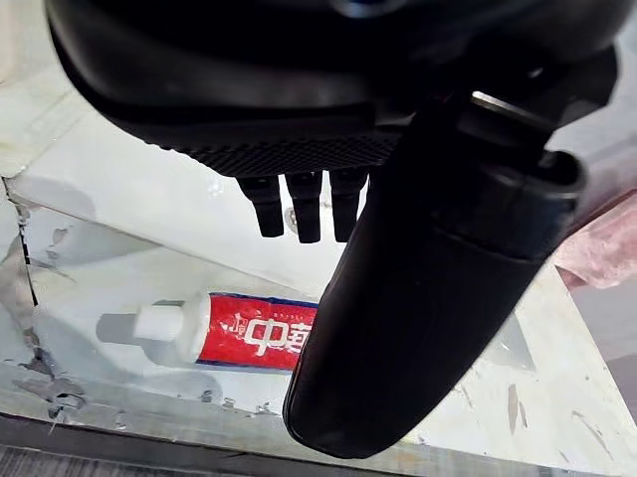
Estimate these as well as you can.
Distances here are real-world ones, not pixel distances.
range pixel (603, 231) to pixel (314, 328)	78.9 centimetres.
point-to-point distance pixel (149, 416)–pixel (156, 360)	3.0 centimetres.
pixel (149, 416) depth estimate	16.5 centimetres.
pixel (156, 360) depth (from camera)	18.0 centimetres.
